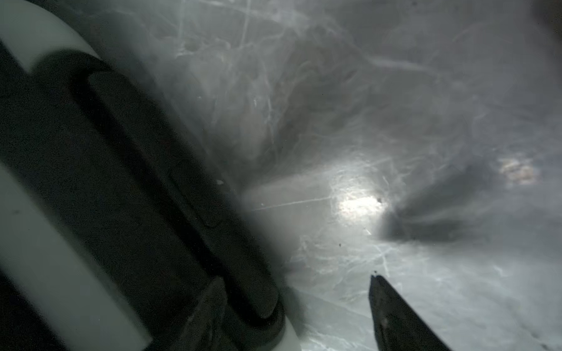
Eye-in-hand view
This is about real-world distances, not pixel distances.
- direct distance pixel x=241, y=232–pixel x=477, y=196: 5.3 inches
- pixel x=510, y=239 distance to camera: 3.1 inches
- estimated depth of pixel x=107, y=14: 5.3 inches
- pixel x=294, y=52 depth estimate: 3.6 inches
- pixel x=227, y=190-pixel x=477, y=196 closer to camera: pixel x=477, y=196
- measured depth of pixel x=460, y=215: 3.3 inches
